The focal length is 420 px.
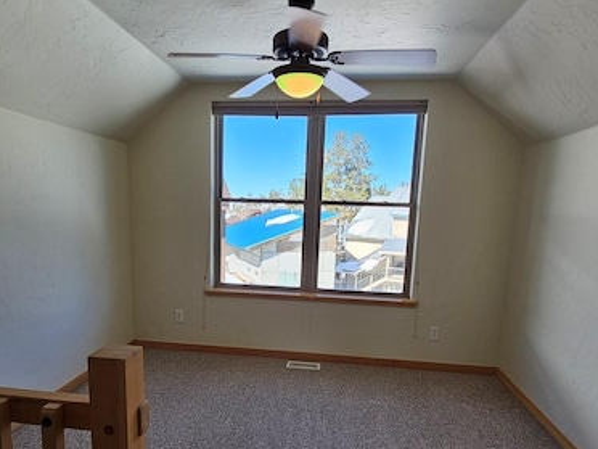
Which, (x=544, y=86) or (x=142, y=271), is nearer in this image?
(x=544, y=86)

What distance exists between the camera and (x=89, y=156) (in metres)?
3.28

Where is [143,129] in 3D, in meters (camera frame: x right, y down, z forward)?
(-1.41, -0.83, 3.82)

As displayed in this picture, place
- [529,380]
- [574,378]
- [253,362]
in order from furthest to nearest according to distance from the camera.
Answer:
[253,362], [529,380], [574,378]

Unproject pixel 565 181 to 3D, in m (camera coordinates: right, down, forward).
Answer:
(1.77, -0.26, 2.91)

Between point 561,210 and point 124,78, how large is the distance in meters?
3.08

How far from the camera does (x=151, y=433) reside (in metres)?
2.41

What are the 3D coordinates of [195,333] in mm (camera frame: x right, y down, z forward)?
(-1007, 1072, 3891)

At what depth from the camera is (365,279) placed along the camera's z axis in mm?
3838

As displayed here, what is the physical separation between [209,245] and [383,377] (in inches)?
76.3

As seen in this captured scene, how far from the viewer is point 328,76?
226 centimetres

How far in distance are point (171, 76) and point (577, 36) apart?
8.61 ft

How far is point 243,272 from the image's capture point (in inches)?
156

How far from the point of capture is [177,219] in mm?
3843

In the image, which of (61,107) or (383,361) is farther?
(383,361)

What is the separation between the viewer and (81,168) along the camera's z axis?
3.17 metres

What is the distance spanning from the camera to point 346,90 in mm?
2422

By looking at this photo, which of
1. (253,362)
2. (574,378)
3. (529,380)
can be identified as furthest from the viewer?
(253,362)

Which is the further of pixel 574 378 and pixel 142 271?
pixel 142 271

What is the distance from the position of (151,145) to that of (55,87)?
4.22 ft

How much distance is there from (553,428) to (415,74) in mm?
2694

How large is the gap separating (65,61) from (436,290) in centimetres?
316

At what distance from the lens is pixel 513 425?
108 inches
